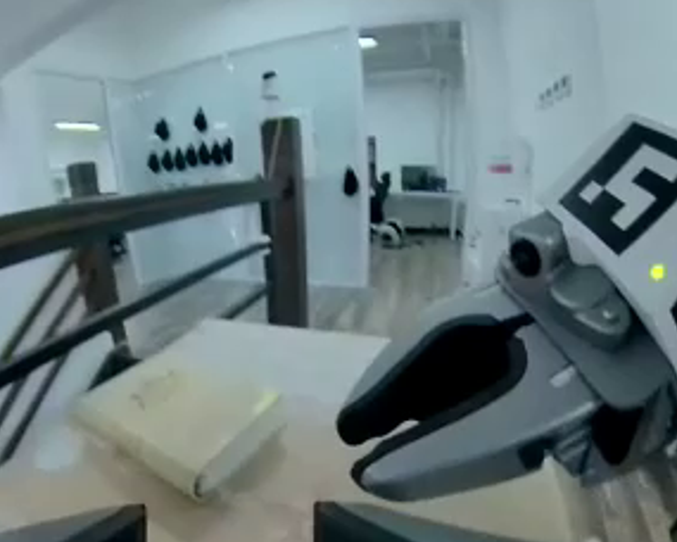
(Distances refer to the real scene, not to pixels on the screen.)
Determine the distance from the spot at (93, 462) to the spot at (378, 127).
Approximately 507.1 centimetres.

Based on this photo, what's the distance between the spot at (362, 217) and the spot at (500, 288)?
Approximately 337.4 centimetres.

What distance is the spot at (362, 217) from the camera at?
Approximately 351.5 centimetres.

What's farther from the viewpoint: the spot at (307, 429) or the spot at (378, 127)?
The spot at (378, 127).

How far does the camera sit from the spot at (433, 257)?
Approximately 458.2 centimetres.

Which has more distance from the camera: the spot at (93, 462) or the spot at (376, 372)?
The spot at (93, 462).

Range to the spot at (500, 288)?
Approximately 18.4 centimetres.

